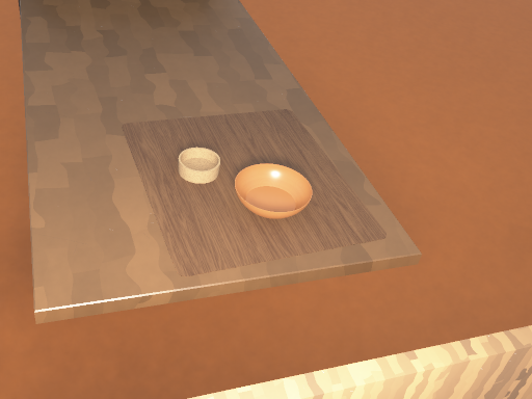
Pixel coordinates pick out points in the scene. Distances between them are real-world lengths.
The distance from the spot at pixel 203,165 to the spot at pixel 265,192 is 13.5 cm.
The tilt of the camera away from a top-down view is 51 deg.
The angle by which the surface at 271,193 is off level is 0 deg.
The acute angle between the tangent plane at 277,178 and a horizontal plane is 51 deg.
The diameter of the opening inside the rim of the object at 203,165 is 7.1 cm.
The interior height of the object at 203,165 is 2.2 cm.
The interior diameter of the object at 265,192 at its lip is 13.6 cm.
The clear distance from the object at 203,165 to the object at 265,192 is 5.0 cm.
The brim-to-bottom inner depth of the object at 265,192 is 3.4 cm.
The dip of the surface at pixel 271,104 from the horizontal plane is 0 deg.
